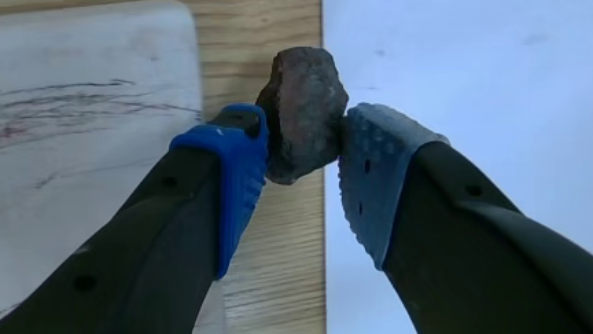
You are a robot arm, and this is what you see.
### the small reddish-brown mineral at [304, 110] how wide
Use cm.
Maybe 2.1 centimeters.

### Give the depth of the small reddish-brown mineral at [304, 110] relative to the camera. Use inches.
Depth: 5.6 inches.

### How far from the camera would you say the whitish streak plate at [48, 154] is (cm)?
The whitish streak plate at [48, 154] sits about 12.3 centimeters away.

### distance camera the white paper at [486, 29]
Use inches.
Depth: 5.3 inches.

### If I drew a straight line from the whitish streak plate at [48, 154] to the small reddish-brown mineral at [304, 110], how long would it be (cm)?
Close to 6.4 centimeters.

